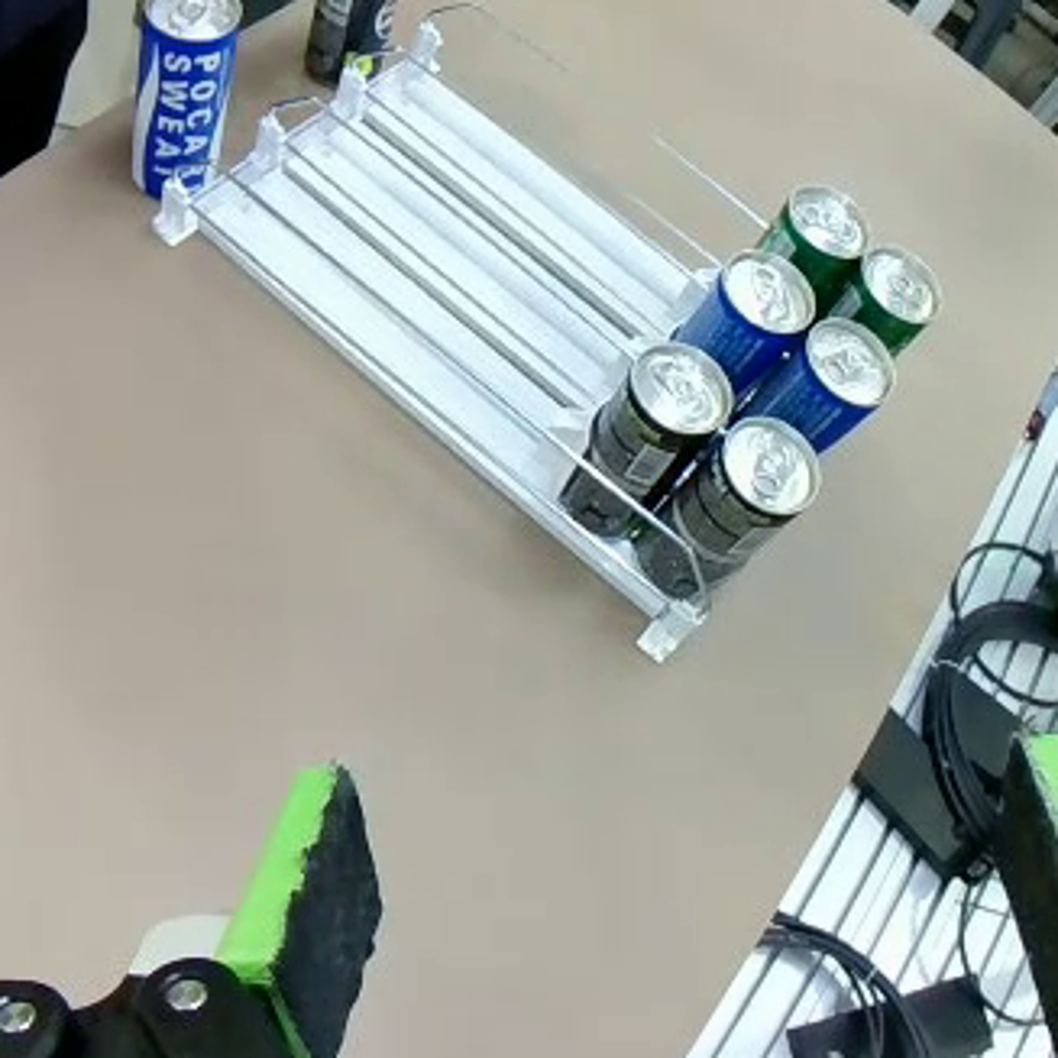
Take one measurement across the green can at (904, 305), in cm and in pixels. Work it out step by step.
Physical span ≈ 4.8 cm
Opposite edges: (857, 275), (930, 322)
Span in the image = √((930 − 857)² + (322 − 275)²) = 87 px
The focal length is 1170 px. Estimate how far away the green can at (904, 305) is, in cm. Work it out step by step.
Depth = focal length × physical span ÷ span in the image = 1170 × 4.8 ÷ 87 = 64.6 cm
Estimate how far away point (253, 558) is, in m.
0.569
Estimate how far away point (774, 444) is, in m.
0.558
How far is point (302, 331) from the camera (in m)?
0.641
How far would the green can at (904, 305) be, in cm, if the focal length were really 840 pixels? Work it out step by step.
Depth = focal length × physical span ÷ span in the image = 840 × 4.8 ÷ 87 = 46.3 cm
